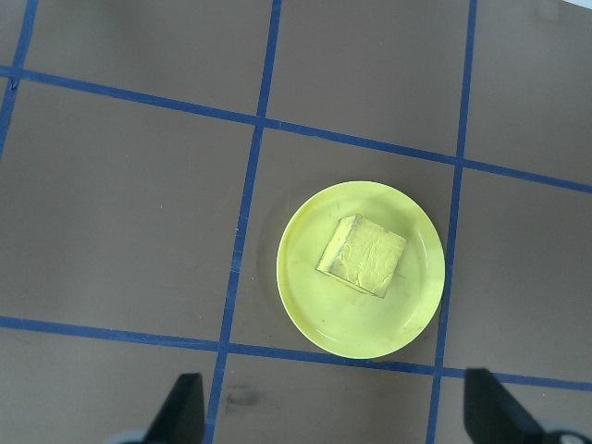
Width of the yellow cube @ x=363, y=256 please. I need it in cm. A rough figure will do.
7 cm
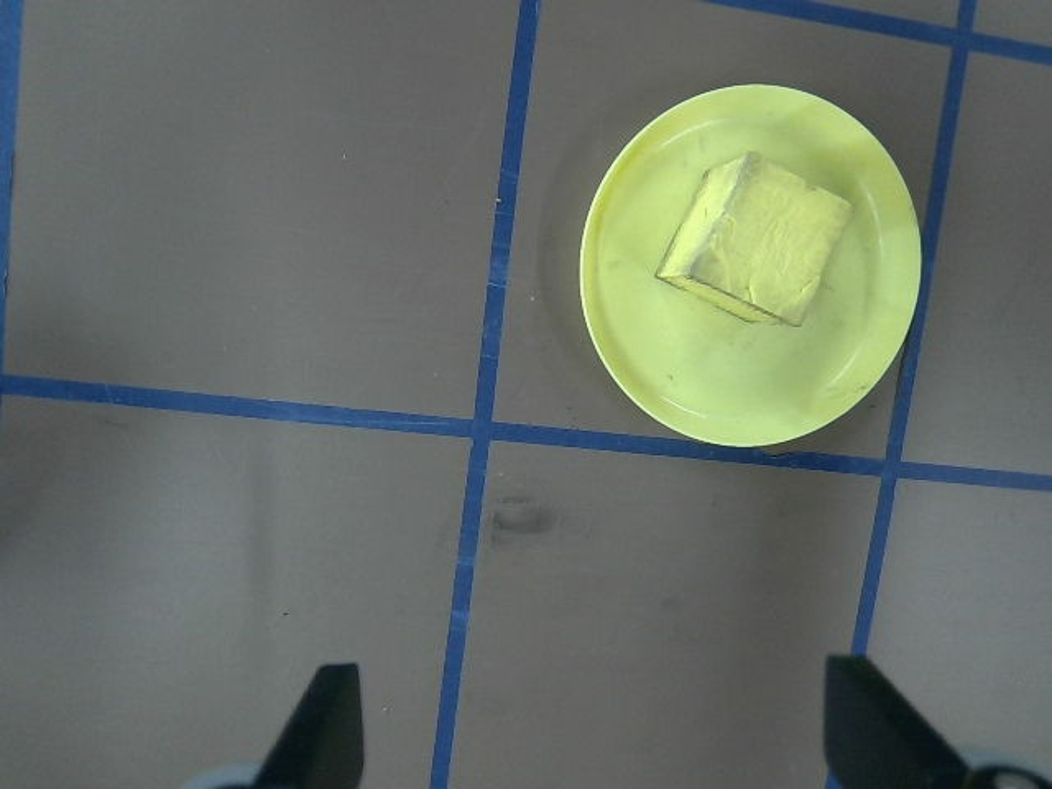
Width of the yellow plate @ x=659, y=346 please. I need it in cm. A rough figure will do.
19 cm
